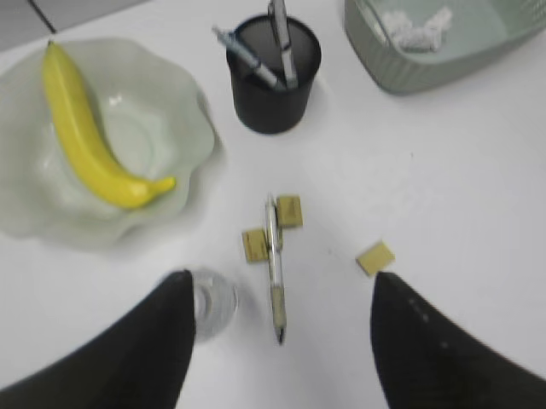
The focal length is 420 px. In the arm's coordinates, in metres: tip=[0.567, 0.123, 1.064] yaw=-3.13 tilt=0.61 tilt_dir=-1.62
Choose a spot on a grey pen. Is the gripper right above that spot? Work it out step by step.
Grey pen: pixel (271, 229)
Spot straight below the gripper: (264, 296)
Offset right in the picture: about 0.007 m
Offset up in the picture: about 0.064 m
Picture right, in the arm's axes = (cos(yaw), sin(yaw)) = (cos(-3.13), sin(-3.13)) = (-1.000, -0.012)
Picture up, in the arm's axes = (-sin(yaw), cos(yaw)) = (0.012, -1.000)
Move = offset right * picture right + offset up * picture up = 0.007 * (-1.000, -0.012) + 0.064 * (0.012, -1.000) = (-0.006, -0.064) m
Goal = tip + move = (0.567, 0.123) + (-0.006, -0.064) = (0.561, 0.059) m
Distance to move = sqrt((-0.006)^2 + (-0.064)^2) = 0.064 m
Lined up (within 0.02 m)? 0.064 >= 0.02, so no
